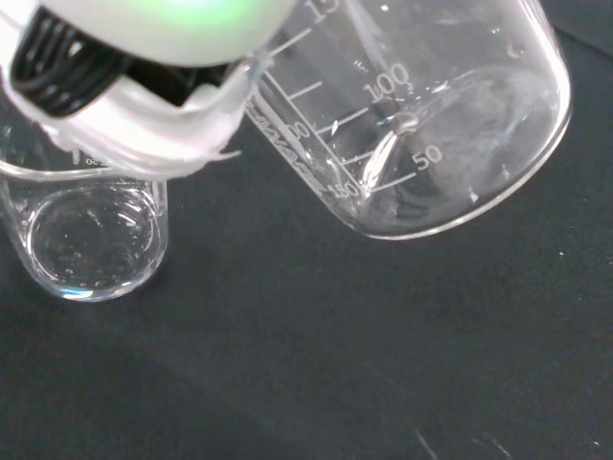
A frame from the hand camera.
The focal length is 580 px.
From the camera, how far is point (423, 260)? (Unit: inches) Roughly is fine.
12
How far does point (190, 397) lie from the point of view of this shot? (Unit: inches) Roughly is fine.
10
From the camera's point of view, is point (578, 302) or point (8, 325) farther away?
point (578, 302)
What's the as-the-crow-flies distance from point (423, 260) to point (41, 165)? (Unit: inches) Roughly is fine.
8
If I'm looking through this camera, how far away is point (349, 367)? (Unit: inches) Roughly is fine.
11
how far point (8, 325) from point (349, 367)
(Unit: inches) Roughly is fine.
6
